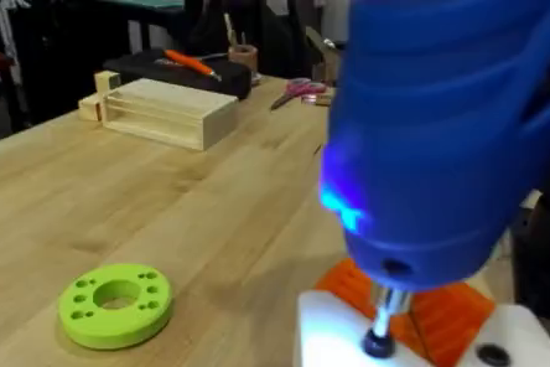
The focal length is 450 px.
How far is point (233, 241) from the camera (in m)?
0.482
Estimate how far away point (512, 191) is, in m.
0.110
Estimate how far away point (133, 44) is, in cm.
239.0
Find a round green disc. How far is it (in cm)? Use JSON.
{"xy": [114, 303], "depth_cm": 38.8}
